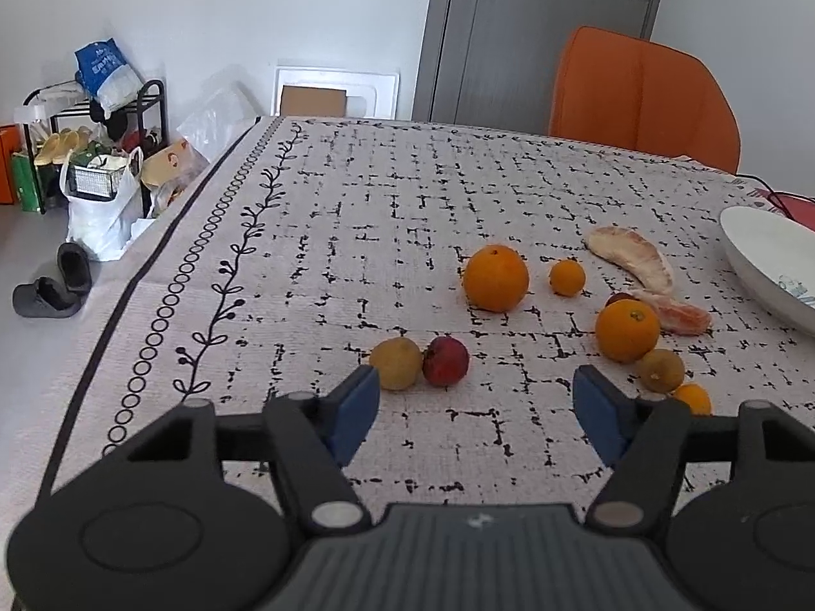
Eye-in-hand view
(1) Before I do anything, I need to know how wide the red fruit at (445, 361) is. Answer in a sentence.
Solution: The estimated width of the red fruit at (445, 361) is 2.4 cm.
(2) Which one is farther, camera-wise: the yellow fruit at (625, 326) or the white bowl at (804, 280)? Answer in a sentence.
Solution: Comparing the white bowl at (804, 280) and the yellow fruit at (625, 326), the more distant object is the white bowl.
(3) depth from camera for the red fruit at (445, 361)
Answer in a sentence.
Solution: The z-distance from the camera to the red fruit at (445, 361) is 23.8 cm.
